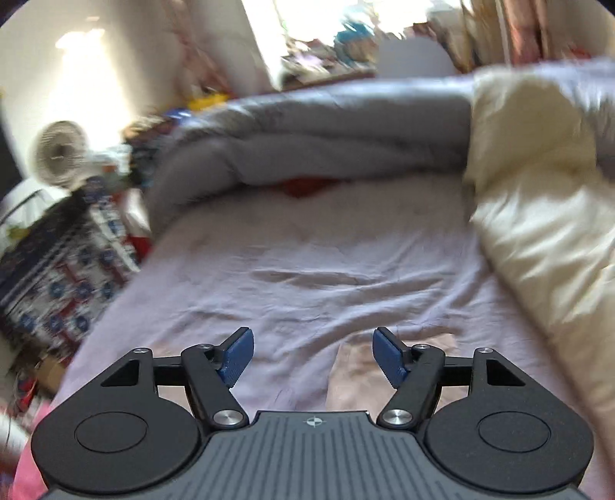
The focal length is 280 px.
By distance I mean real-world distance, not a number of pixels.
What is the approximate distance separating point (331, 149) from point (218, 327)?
1.163 ft

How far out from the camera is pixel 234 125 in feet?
1.682

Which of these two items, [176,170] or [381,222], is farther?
[176,170]

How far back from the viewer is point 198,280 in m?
0.397

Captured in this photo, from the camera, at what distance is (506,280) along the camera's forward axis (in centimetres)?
24.9

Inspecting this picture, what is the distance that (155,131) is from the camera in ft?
4.237

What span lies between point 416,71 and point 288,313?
3.832ft

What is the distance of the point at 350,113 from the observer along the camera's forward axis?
455mm

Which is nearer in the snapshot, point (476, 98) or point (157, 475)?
point (157, 475)

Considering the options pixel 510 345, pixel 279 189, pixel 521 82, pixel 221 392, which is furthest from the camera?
pixel 279 189

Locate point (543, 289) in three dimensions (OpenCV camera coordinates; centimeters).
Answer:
(21.5, 2.3, 20.7)

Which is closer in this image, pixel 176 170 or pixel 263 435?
pixel 263 435

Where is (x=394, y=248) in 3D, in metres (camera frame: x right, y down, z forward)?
(0.100, -0.021, 0.350)

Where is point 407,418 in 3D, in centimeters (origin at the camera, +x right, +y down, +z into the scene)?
(2.1, 3.5, 5.7)

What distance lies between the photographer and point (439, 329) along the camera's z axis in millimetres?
253

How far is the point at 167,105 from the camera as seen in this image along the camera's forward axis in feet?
5.575

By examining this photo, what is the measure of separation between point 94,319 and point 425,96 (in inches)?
55.36

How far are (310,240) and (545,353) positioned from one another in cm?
32.7

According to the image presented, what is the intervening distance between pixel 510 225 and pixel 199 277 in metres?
0.417

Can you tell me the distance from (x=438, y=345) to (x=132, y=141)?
5.401 ft

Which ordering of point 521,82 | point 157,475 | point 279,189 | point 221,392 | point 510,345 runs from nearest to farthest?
point 157,475 < point 221,392 < point 510,345 < point 521,82 < point 279,189

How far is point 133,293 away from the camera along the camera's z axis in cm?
41.7

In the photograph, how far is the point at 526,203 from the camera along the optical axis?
0.277 m
